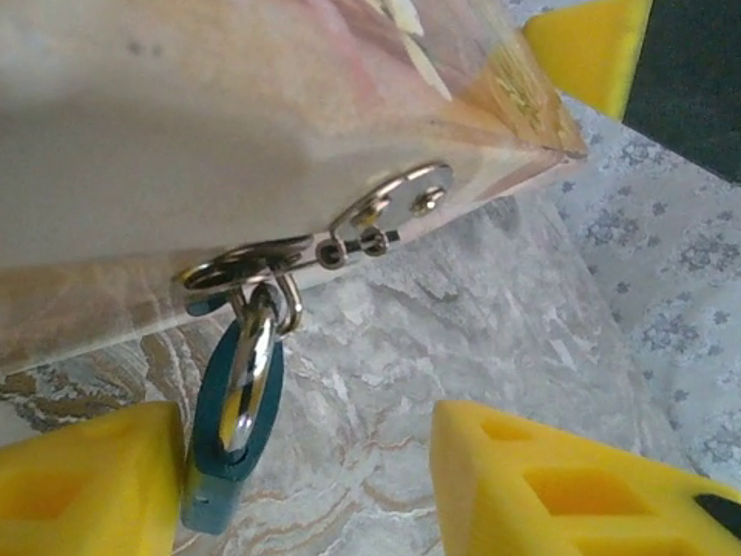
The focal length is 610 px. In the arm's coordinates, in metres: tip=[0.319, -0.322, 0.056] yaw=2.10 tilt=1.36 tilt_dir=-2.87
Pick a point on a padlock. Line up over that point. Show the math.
Padlock: at (232, 425)
Where the gripper would land: (137, 494)
Error right in the picture: about -0.016 m, ignoring height (the point only appears right of the landing spot because of the viewpoint)
Error up in the picture: about -0.005 m, ignoring height (the point only appears above the landing spot because of the viewpoint)
Picture right, in the arm's axes = (cos(yaw), sin(yaw)) = (cos(2.10), sin(2.10)) = (-0.505, 0.863)
Picture up, in the arm's axes = (-sin(yaw), cos(yaw)) = (-0.863, -0.505)
Move = error right * picture right + error up * picture up = -0.016 * (-0.505, 0.863) + (-0.005) * (-0.863, -0.505) = (0.012, -0.011) m
Target = tip + move = (0.319, -0.322) + (0.012, -0.011) = (0.331, -0.333) m
Distance to move = sqrt(0.012^2 + (-0.011)^2) = 0.016 m
Already lined up (within 0.02 m)? 0.016 < 0.02, so yes
